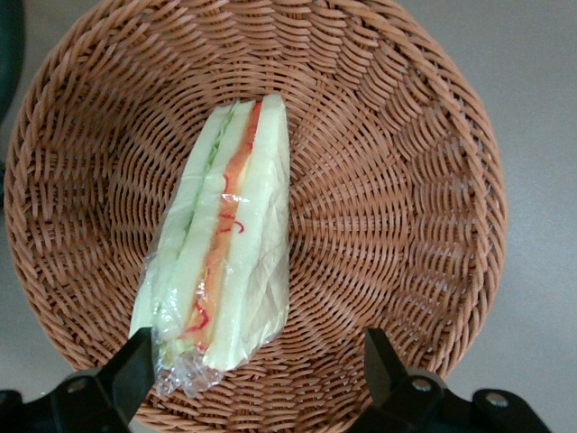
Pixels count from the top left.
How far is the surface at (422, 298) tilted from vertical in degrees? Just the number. 28
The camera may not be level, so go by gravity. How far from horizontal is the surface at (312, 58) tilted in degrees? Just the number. 62
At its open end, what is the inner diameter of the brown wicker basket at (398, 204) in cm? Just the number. 27.5
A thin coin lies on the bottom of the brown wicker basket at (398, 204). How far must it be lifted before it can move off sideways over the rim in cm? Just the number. 4.5
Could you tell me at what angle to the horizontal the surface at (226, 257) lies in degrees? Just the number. 33
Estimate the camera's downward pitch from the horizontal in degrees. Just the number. 78
